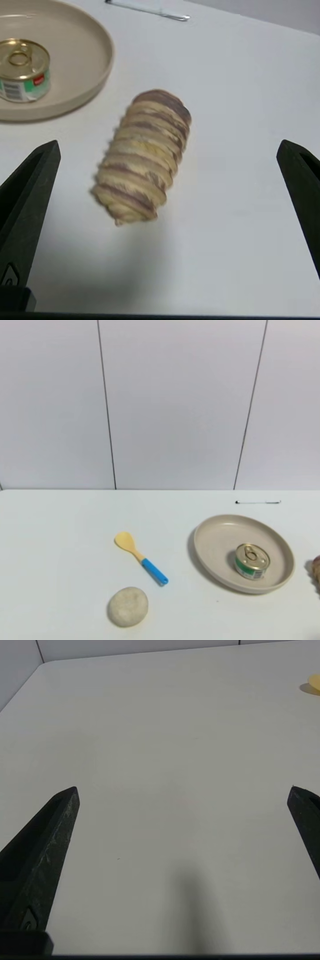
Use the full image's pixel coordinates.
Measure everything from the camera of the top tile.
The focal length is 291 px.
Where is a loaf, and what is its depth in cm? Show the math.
Position in the image: (142, 156)
Endpoints: (109, 145), (177, 172)
Size in the image = √((177 − 109)² + (172 − 145)²) = 73 px
Physical size ≈ 6.7 cm
Distance from the camera = focal length × physical size / size in the image = 291 × 6.7 / 73 = 26.7 cm
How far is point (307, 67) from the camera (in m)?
0.47
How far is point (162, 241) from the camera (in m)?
0.26
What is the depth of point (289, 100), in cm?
41.1
